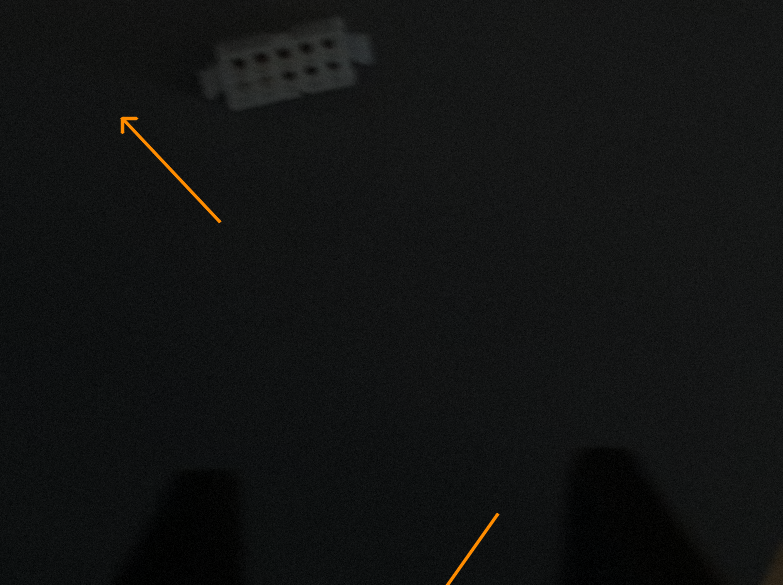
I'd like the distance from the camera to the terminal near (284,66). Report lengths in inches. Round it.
9 inches
